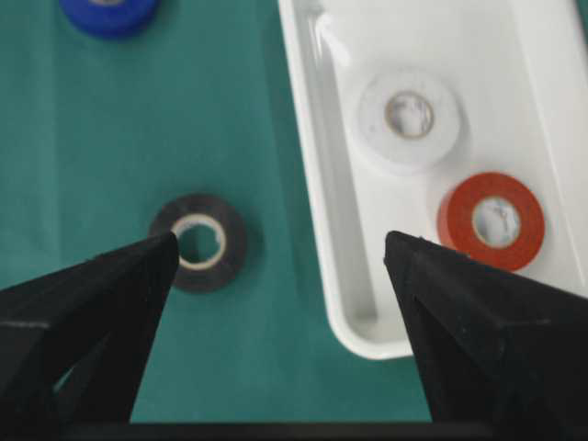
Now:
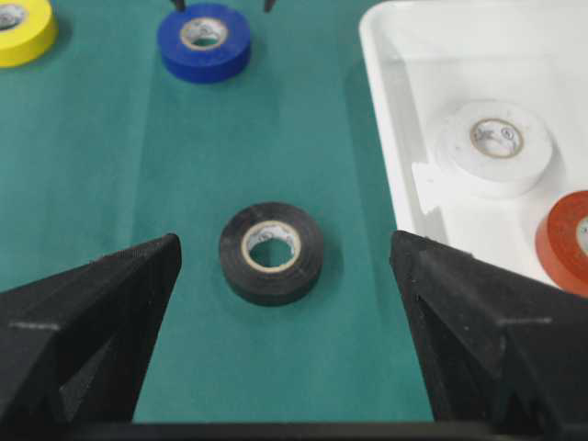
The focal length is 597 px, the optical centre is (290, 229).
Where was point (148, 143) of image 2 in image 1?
[59, 119]
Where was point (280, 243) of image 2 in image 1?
[205, 229]
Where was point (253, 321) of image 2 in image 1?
[184, 311]
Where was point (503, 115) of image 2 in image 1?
[418, 87]
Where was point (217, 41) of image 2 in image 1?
out of view
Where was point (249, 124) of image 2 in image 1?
[165, 92]
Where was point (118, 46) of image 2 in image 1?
out of view
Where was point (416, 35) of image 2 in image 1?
out of view
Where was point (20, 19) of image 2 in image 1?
out of view
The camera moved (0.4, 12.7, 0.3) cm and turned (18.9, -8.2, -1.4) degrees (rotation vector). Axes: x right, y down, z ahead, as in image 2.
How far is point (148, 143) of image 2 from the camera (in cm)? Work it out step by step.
Same point in image 1: (59, 119)
Lens distortion: small
Corrected for the turn = (59, 119) rotated by (-18.9, 8.2, 1.4) degrees = (155, 314)
Parallax in y = 314 − 143 = 171 px
Pixels from centre = 314 − 229 = 85 px
Depth = (focal length × move down − pixels from centre × move ahead) / parallax = (597 × 12.7 − 85 × 0.3) / 171 = (7581.9 − 25.5) / 171 = 7556.4 / 171 = 44.2 cm
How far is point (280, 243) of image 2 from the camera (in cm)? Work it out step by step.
Same point in image 1: (205, 229)
Lens distortion: small
Corrected for the turn = (205, 229) rotated by (-18.9, 8.2, 1.4) degrees = (287, 431)
Parallax in y = 431 − 243 = 188 px
Pixels from centre = 431 − 229 = 202 px
Depth = (focal length × move down − pixels from centre × move ahead) / parallax = (597 × 12.7 − 202 × 0.3) / 188 = (7581.9 − 60.6) / 188 = 7521.3 / 188 = 40.0 cm
